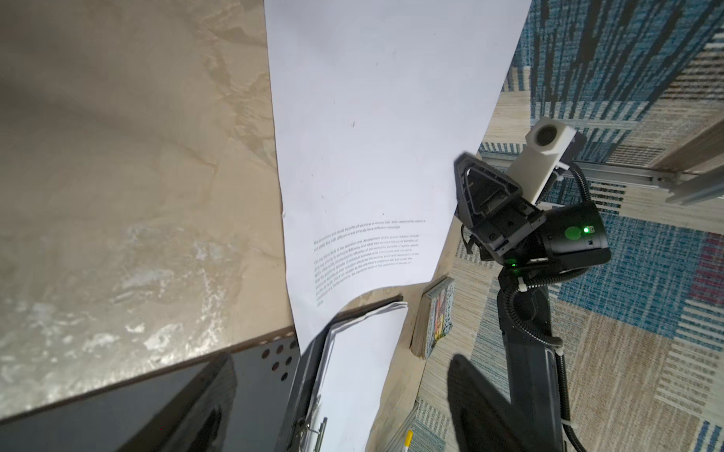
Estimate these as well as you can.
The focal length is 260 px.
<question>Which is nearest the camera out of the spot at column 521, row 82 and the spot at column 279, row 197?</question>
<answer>the spot at column 279, row 197</answer>
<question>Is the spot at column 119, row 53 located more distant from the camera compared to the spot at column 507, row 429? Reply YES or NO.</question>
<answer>YES</answer>
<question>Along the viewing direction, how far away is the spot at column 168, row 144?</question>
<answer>~126mm</answer>
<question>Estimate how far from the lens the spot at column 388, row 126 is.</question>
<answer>~237mm</answer>
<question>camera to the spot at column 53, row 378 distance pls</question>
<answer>~112mm</answer>
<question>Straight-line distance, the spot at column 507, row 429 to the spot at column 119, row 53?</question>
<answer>~181mm</answer>
